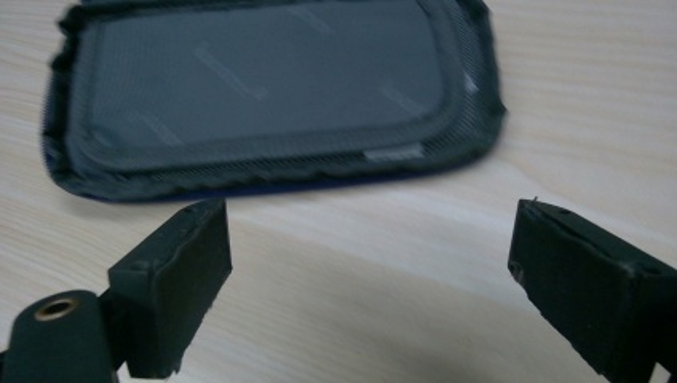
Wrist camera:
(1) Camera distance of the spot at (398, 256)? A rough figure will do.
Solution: About 14 cm from the camera.
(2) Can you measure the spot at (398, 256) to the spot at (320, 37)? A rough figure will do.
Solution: About 14 cm, straight-line.
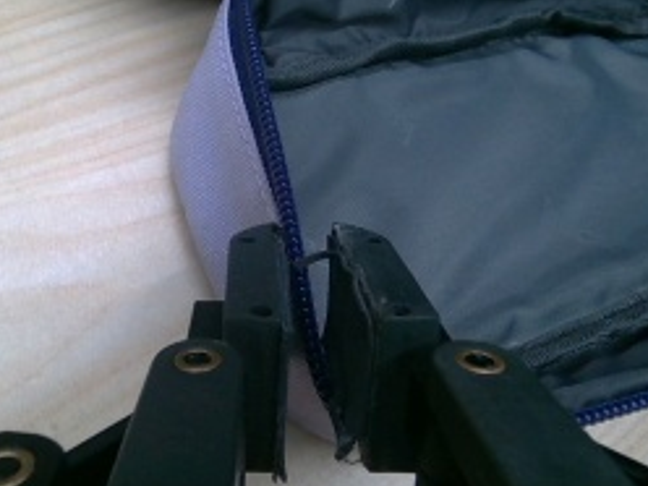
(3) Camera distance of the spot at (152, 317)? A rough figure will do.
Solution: About 13 cm from the camera.
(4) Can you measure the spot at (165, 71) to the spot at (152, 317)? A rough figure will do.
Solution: About 7 cm, straight-line.
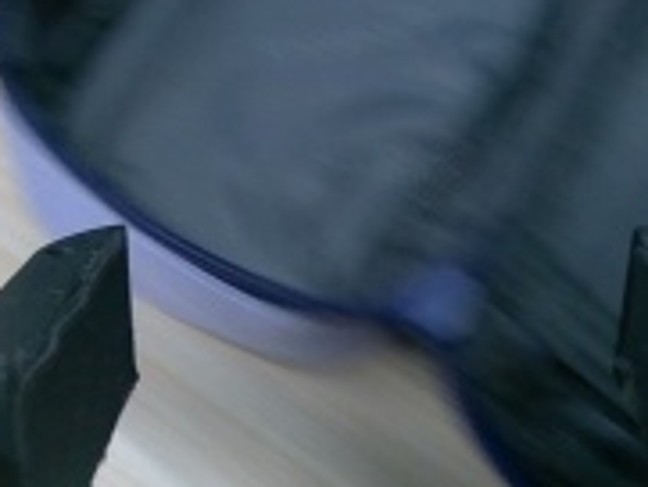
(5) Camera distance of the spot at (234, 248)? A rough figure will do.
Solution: About 18 cm from the camera.
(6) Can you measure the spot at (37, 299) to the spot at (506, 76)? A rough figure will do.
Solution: About 15 cm, straight-line.
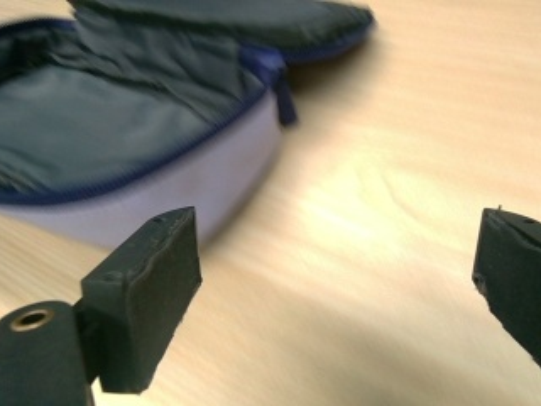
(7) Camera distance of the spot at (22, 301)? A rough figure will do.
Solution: About 18 cm from the camera.
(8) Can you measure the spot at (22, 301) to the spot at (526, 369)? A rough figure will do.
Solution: About 21 cm, straight-line.
